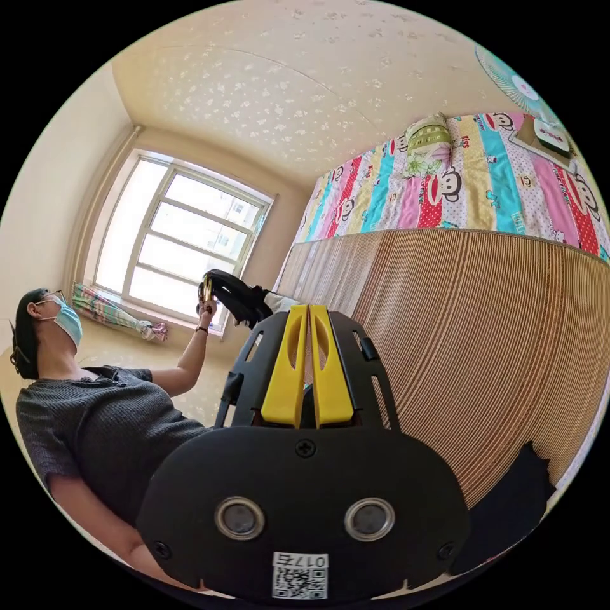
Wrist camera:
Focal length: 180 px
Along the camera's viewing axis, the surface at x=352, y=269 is 75.9 centimetres out.
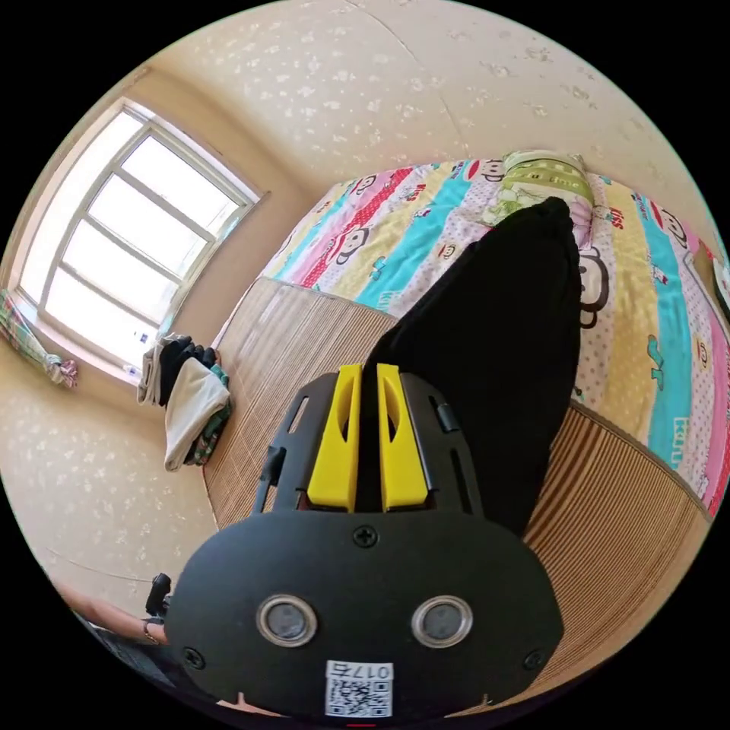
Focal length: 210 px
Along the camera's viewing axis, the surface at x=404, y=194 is 55.0 centimetres out.
